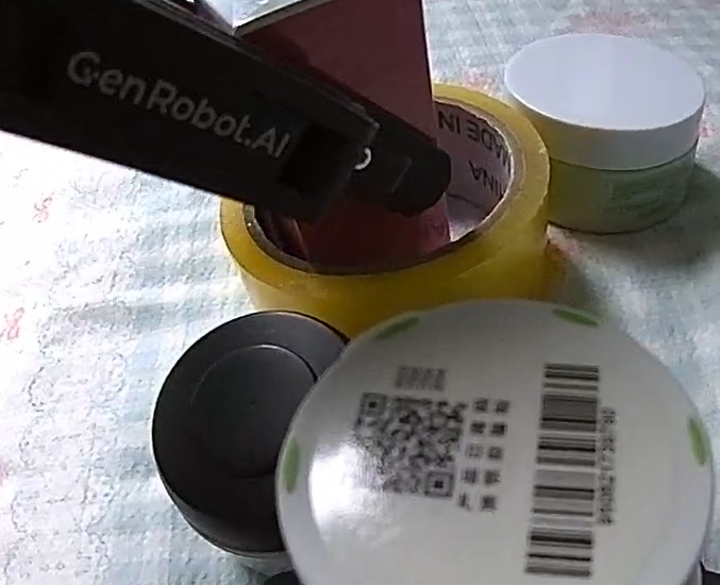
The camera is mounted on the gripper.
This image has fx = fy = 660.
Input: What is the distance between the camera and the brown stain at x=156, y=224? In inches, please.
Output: Not in this picture
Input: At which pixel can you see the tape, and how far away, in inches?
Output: x=392, y=255, 6.7 inches
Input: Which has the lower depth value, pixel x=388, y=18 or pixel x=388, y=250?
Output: Pixel x=388, y=18
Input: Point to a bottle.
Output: x=494, y=510
